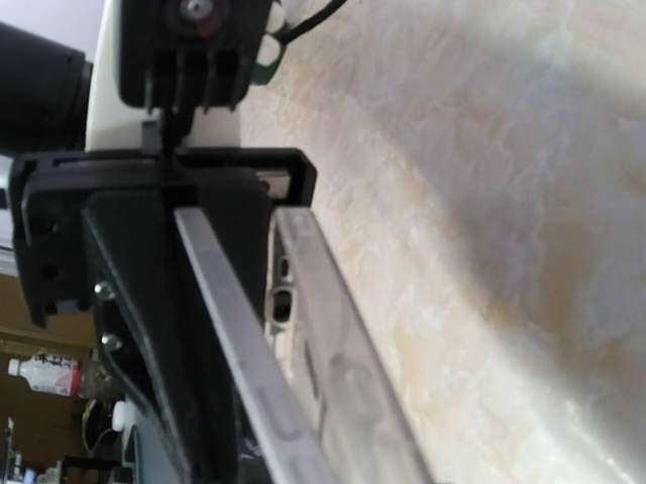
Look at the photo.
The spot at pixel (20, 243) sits 14.3 centimeters from the camera.
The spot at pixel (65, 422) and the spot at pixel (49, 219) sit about 439.8 centimeters from each other.
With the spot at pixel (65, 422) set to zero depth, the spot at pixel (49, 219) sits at -364.8 centimeters.
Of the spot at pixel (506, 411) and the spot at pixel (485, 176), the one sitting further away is the spot at pixel (485, 176).
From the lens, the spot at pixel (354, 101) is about 34.8 centimeters away.
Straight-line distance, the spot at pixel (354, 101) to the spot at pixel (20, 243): 25.5 centimeters.
